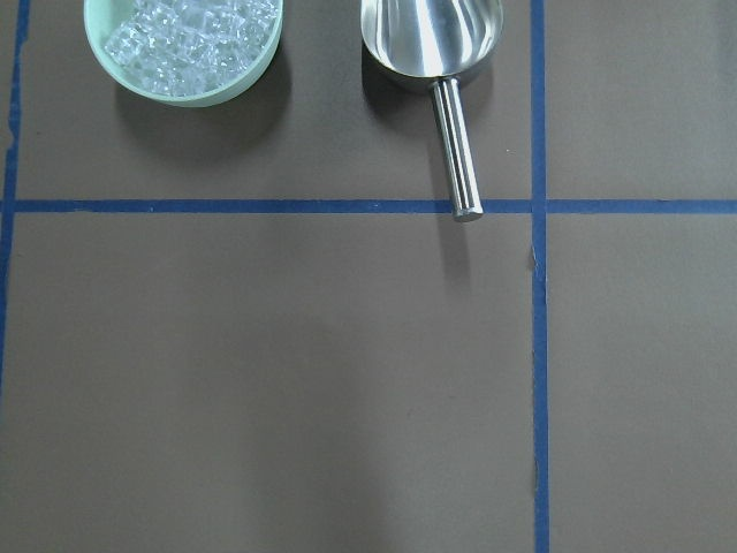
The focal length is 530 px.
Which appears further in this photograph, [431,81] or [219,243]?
[219,243]

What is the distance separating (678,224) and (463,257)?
0.513ft

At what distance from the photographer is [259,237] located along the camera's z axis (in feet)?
1.302

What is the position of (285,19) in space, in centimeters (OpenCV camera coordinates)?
(-6.5, -19.6, 40.9)

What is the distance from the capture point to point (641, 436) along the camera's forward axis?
0.373 metres

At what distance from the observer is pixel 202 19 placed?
375 millimetres

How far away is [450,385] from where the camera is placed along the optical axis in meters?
0.382

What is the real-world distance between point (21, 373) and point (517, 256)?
0.378m

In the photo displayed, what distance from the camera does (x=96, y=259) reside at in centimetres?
40.1

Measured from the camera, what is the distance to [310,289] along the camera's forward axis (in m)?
0.392

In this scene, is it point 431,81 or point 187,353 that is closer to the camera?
point 431,81

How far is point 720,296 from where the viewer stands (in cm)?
37.8

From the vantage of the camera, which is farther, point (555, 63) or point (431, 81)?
point (555, 63)

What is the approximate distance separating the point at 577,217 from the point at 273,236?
0.733 ft

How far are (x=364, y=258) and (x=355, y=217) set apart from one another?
1.25 inches

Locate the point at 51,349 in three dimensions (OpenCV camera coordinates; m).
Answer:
(-0.238, 0.056, 0.398)

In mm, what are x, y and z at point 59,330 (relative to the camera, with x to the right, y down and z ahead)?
(-233, 41, 398)

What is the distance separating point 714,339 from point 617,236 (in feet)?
0.322

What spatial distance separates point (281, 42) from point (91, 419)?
12.48 inches

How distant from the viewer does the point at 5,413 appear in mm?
395

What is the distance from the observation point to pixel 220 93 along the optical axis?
35.3cm
